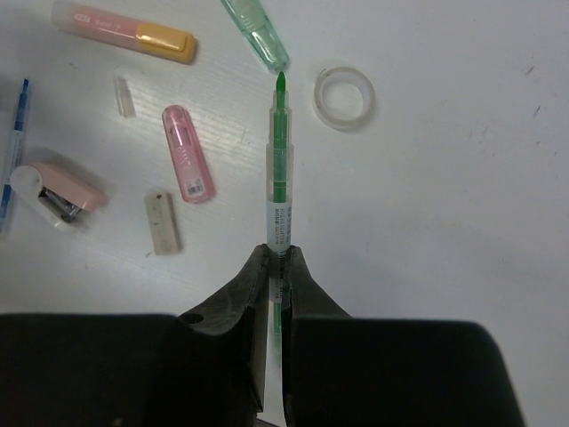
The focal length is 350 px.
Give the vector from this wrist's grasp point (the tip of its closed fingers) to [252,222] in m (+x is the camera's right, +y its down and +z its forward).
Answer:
(-0.031, -0.008, 0.167)

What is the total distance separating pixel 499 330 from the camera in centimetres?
33.3

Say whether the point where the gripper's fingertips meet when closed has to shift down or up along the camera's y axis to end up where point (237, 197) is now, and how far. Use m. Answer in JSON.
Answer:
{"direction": "up", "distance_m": 0.031}

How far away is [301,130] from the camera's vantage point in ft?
1.02

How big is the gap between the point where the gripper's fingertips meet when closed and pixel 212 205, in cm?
17.9

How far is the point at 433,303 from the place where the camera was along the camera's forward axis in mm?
328

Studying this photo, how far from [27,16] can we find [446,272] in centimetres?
43.6

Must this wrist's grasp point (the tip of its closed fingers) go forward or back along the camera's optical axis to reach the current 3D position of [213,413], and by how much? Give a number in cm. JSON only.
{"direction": "back", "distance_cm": 9.9}

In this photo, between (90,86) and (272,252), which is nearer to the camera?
(272,252)

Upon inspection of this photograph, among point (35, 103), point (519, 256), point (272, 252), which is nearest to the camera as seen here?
point (272, 252)

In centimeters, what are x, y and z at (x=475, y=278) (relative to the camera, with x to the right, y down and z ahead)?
(17.3, 6.4, 32.8)

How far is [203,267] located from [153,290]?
0.05 meters

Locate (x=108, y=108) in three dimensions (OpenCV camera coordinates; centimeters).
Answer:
(-16.2, -9.0, 30.4)

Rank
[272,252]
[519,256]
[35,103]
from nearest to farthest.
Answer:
1. [272,252]
2. [35,103]
3. [519,256]

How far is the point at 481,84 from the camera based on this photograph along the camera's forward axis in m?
0.31

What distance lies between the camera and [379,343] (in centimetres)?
3.2

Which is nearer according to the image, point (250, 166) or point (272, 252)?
point (272, 252)

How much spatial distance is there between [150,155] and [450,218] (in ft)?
0.91

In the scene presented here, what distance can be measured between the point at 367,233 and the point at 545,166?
178mm

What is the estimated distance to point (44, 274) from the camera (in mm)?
314

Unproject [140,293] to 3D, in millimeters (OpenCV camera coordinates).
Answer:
(-139, 75, 318)

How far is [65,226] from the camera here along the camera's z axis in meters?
0.29

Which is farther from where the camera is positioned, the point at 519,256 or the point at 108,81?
the point at 519,256

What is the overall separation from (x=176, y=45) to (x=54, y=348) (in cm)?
30.5

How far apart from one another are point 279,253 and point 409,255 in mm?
224

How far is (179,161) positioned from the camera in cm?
29.9

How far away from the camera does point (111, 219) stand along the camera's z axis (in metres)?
0.31
